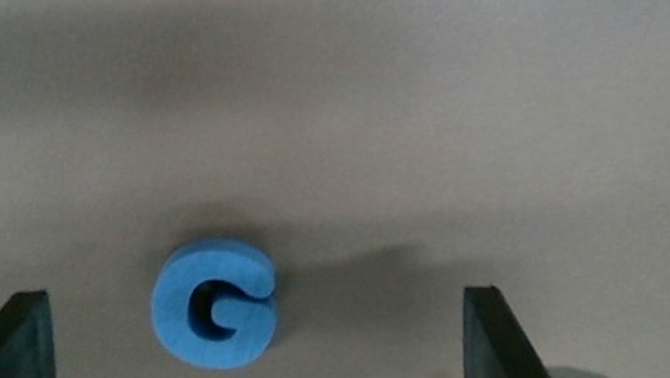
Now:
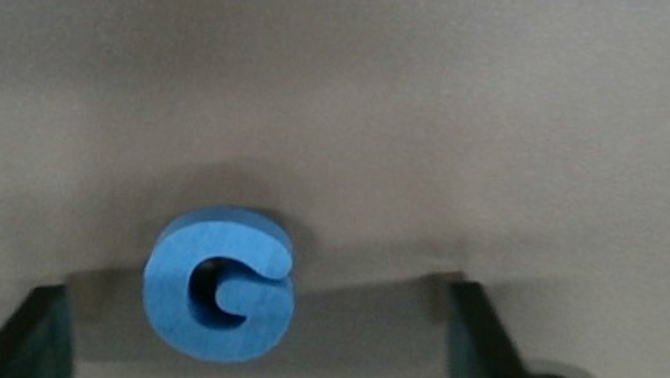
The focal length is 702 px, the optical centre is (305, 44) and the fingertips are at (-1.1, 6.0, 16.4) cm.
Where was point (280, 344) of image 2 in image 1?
[265, 351]
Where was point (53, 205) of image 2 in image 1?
[59, 214]
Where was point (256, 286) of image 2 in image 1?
[245, 304]
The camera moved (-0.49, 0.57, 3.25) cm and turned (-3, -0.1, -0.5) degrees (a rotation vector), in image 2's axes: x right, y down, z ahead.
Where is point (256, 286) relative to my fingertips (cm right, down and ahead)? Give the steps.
Same point in image 1: (245, 304)
Lens distortion: small
Corrected for the turn = (245, 304) rotated by (3, 0.1, 0.5) degrees = (245, 262)
Shift in y = 262 - 286 = -24 px
Pixels from centre = 262 - 44 = 218 px
Depth = (focal length * move down - pixels from centre * move ahead) / shift = (702 * 0.57 - 218 * 3.25) / (-24) = (400.14 - 708.5) / (-24) = -308.36 / (-24) = 12.8 cm
Right of the camera = (x - centre x) * depth / focal length = (256 - 305) * 12.8 / 702 = -0.9 cm
Down from the camera = (y - centre y) * depth / focal length = (286 - 44) * 12.8 / 702 = 4.4 cm
Offset = (right, down, depth) - fingertips = (-0.9, 4.4, 12.8) - (-1.1, 6.0, 16.4) = (0.2, -1.6, -3.6) cm
Is that point where the fingertips would close? no
